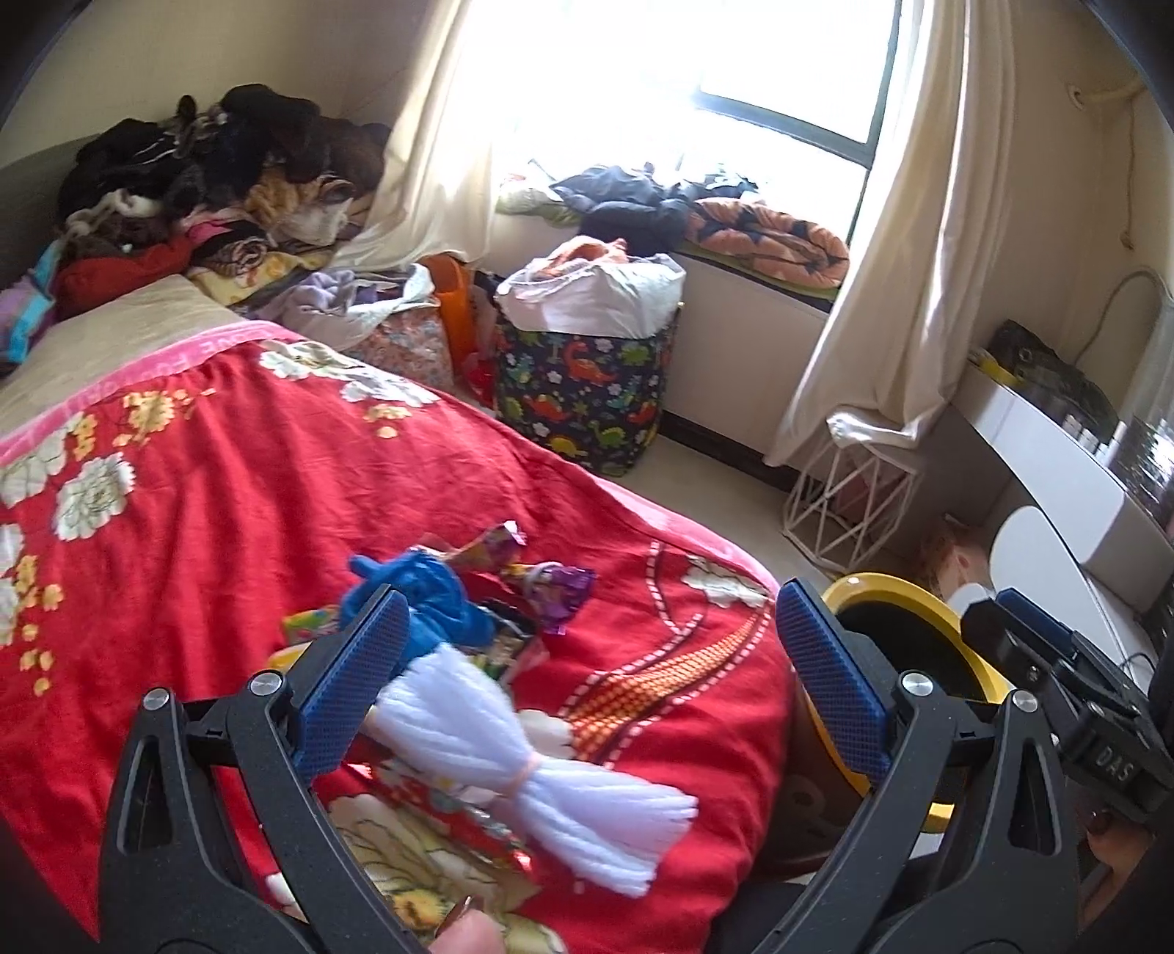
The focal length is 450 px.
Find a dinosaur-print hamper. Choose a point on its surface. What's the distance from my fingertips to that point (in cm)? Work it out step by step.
Where the fingertips would meet: pixel (586, 584), depth ≈ 13.1 cm
Dinosaur-print hamper: pixel (585, 395), depth ≈ 118.9 cm
Ahead = object depth − fingertip depth = 118.9 − 13.1 = 105.8 cm
Right of the fingertips ≈ -0.4 cm
Down from the fingertips ≈ -22.2 cm
Distance = √(ahead² + right² + down²) = √(105.8² + (-0.4)² + (-22.2)²) = 108.1 cm
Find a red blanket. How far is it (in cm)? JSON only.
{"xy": [202, 505], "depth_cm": 24.8}
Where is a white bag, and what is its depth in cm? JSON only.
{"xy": [605, 299], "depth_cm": 105.5}
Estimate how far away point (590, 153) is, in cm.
167.0
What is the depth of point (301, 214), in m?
1.14
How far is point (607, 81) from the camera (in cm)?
166.6
